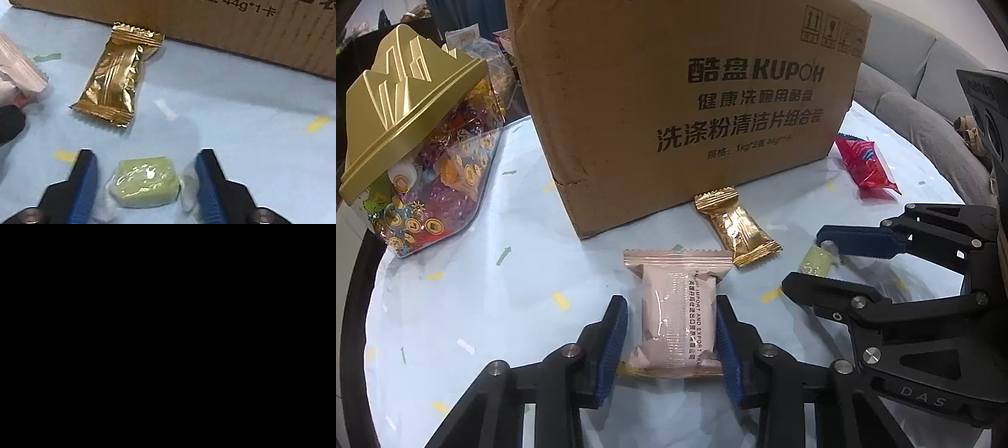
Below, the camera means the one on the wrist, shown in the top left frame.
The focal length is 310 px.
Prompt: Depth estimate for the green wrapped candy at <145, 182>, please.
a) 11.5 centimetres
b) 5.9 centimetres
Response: a)

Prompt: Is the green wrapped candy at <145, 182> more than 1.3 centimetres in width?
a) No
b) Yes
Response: b)

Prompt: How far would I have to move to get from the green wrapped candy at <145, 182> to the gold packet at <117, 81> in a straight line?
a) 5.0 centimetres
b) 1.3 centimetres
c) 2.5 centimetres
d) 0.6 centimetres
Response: a)

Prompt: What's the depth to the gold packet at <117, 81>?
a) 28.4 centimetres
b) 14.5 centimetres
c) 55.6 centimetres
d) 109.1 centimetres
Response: b)

